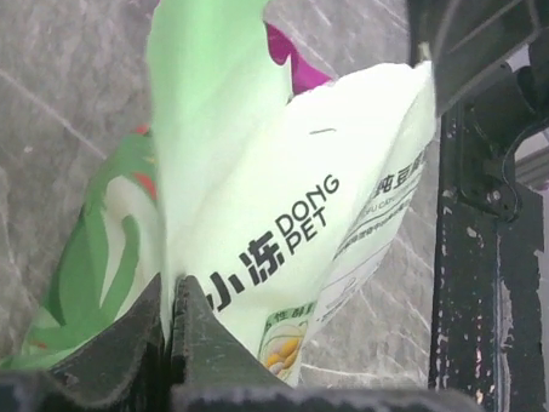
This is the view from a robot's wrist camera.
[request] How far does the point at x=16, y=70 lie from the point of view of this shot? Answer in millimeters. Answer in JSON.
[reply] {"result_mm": 356}
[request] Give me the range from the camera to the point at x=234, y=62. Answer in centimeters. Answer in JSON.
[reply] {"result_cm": 14.6}
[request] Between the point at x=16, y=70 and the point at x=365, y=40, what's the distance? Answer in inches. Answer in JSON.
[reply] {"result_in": 13.4}
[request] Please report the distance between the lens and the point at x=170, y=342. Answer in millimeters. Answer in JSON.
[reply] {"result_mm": 95}
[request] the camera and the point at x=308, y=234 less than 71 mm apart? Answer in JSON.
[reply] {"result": false}
